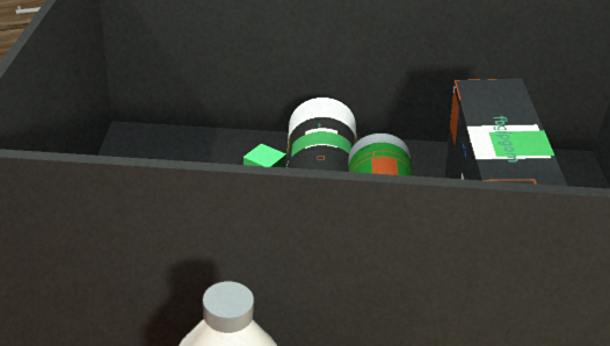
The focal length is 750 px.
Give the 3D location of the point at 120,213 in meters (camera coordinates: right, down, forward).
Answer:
(-0.125, 0.027, 0.498)

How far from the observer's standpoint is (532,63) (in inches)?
33.96

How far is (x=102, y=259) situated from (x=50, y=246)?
0.038m

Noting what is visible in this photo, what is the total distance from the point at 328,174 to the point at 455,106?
272 mm

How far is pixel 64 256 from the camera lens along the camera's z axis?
52.2 centimetres

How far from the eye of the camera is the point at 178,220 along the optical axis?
1.641 feet

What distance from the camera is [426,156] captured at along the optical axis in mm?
898

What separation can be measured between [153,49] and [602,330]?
55.6 centimetres

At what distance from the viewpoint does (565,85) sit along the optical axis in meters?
0.878

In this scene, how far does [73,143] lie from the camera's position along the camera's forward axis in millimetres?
757

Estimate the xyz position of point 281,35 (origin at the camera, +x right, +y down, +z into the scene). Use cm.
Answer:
(-2.7, -15.4, 84.7)

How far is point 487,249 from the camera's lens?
1.668ft

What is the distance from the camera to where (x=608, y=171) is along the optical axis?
2.880 ft

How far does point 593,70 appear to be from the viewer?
0.866 metres

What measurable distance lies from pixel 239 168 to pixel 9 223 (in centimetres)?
16.9

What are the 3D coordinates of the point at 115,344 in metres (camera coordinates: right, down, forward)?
(-0.148, 0.134, 0.575)
